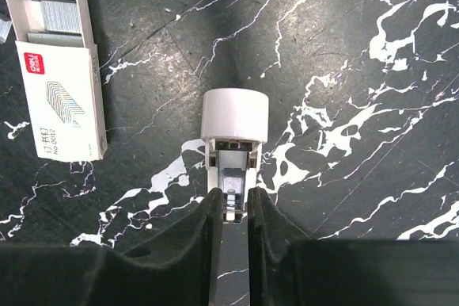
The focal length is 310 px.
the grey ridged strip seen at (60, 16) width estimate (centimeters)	1.6
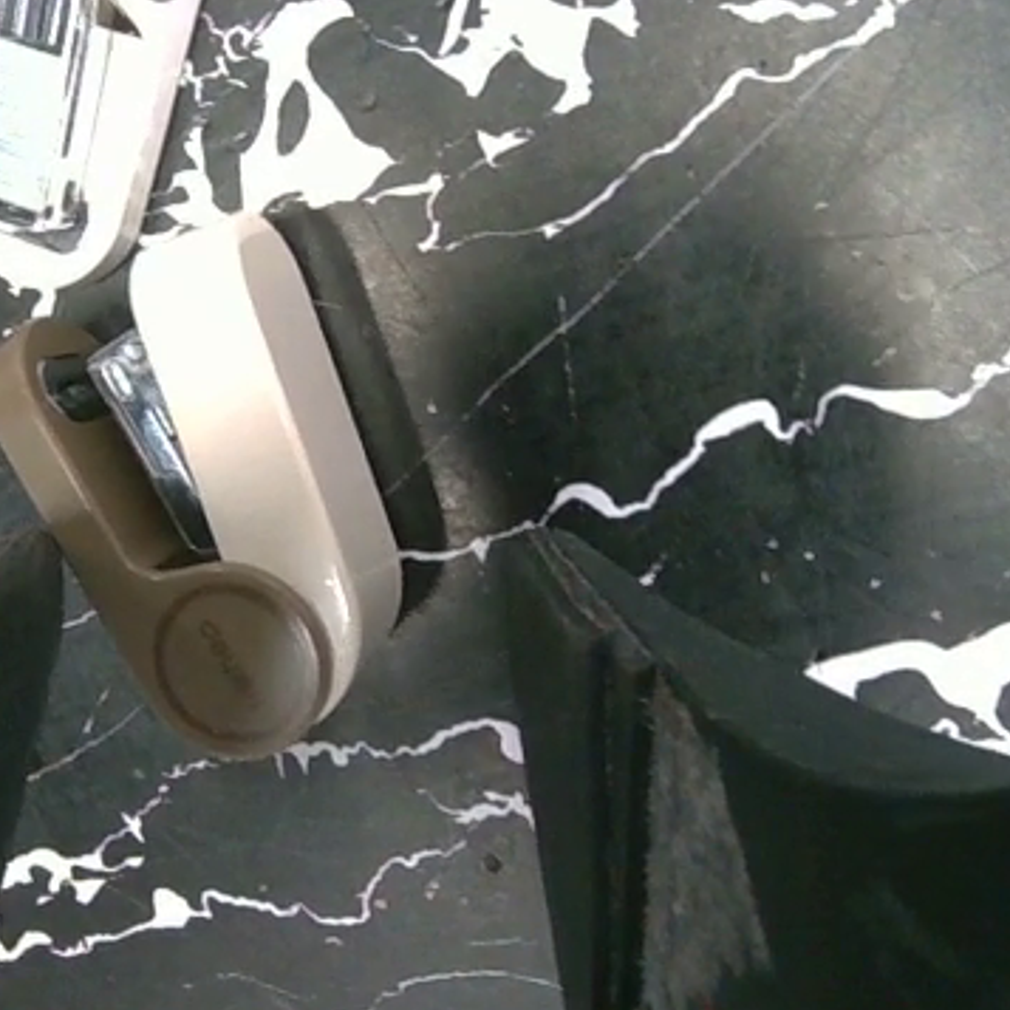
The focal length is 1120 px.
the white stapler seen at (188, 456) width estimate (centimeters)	4.1
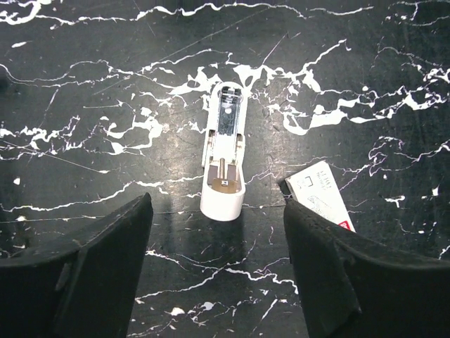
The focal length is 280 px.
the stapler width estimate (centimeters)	2.8
